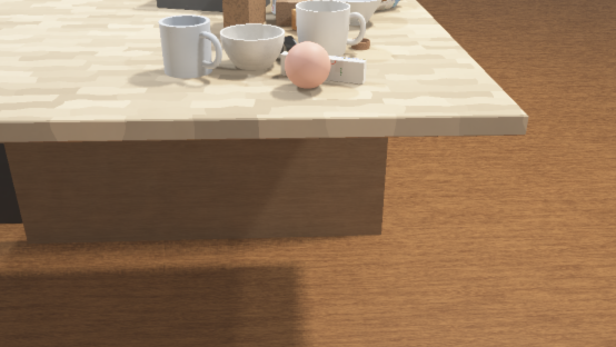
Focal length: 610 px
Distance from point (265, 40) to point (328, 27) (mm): 126
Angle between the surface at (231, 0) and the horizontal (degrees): 90
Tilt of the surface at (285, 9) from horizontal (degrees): 90
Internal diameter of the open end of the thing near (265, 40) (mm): 96
